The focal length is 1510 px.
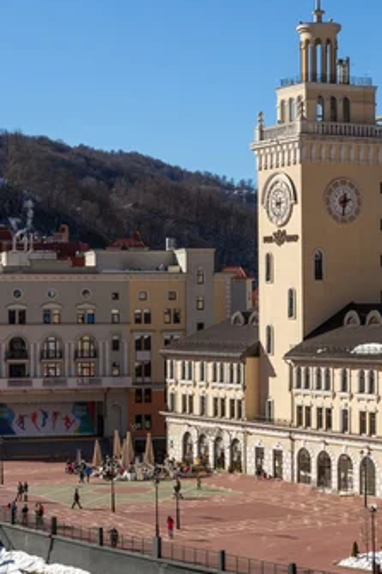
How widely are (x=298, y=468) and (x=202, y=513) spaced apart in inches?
529

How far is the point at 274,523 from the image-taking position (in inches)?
2514

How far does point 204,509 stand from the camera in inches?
2705

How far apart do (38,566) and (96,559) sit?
3244 millimetres

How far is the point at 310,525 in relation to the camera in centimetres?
6317

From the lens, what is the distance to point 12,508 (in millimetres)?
63345

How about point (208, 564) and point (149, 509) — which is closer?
point (208, 564)

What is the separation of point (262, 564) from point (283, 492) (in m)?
24.0

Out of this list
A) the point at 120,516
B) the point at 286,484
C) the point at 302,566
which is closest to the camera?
the point at 302,566

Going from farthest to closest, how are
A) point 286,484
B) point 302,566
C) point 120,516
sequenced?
point 286,484, point 120,516, point 302,566

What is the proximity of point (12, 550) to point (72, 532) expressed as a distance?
283 cm

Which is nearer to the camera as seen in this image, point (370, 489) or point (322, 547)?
point (322, 547)

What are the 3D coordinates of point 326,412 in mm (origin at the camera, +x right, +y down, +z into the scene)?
(7042, 6510, 78555)

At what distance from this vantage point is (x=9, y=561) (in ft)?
198

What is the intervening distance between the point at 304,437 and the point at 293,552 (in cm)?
2369

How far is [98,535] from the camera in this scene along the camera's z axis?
193ft

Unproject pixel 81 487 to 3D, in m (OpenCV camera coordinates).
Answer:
(-5.70, 10.41, 78.40)

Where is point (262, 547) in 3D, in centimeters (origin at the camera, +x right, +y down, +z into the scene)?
(271, 982, 5690)

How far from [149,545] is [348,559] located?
784cm

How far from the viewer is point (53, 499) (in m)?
73.4

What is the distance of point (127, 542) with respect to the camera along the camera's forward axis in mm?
58367

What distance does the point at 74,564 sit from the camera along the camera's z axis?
188ft

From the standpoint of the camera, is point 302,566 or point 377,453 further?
point 377,453
